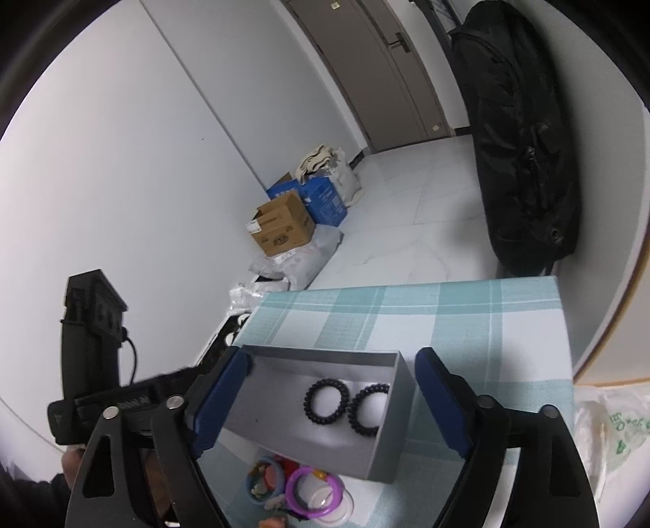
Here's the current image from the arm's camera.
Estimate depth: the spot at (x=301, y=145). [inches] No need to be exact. About 63 inches.
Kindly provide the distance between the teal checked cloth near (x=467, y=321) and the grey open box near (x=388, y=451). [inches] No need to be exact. approx 6 inches
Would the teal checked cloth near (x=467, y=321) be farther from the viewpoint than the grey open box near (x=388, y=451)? Yes
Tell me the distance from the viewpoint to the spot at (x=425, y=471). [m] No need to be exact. 0.14 metres from the camera.
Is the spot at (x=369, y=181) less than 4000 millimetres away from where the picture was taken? Yes
